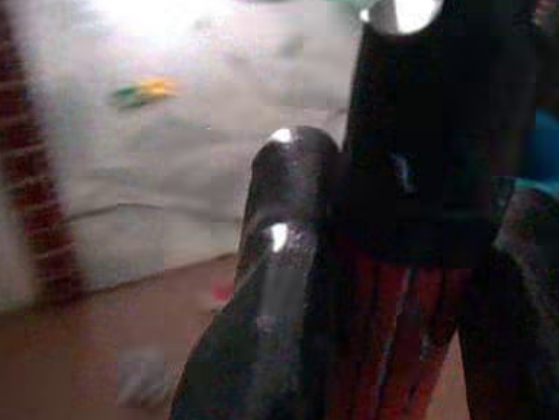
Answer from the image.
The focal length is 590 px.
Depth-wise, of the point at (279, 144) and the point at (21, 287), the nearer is the point at (279, 144).
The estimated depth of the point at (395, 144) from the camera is 0.065 metres.
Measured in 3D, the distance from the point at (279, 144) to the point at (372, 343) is 0.035 metres.
